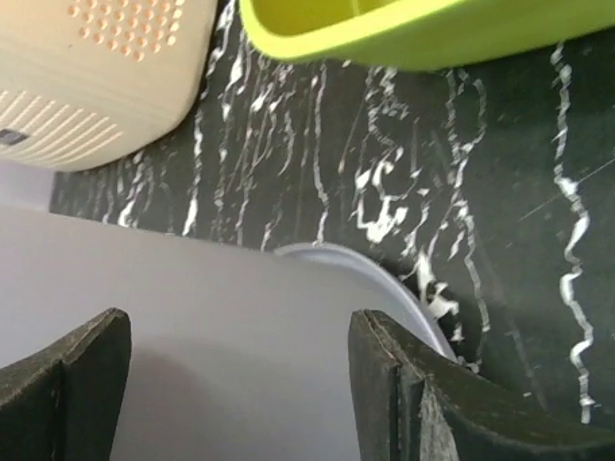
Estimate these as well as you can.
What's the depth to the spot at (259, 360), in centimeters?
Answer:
17.2
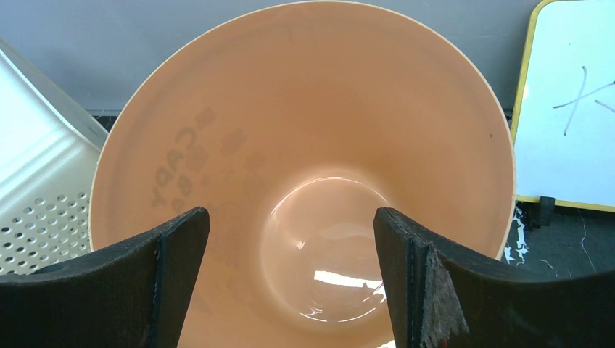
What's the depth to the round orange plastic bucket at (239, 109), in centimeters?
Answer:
28.4
